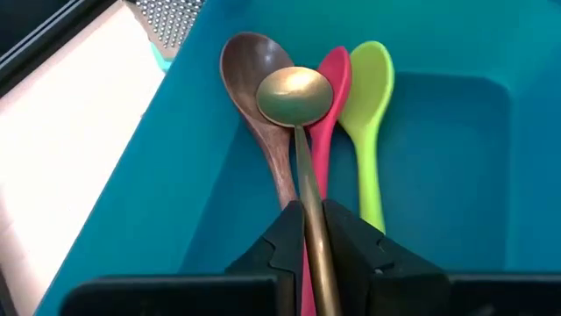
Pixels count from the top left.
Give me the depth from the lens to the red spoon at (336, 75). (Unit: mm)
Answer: 164 mm
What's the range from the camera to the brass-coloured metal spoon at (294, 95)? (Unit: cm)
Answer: 15.8 cm
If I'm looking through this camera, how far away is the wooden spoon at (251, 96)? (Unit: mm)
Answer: 163 mm
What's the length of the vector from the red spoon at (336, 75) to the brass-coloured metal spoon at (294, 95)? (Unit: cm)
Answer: 2.8 cm
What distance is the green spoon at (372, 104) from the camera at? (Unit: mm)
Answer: 163 mm
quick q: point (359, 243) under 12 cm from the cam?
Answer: yes
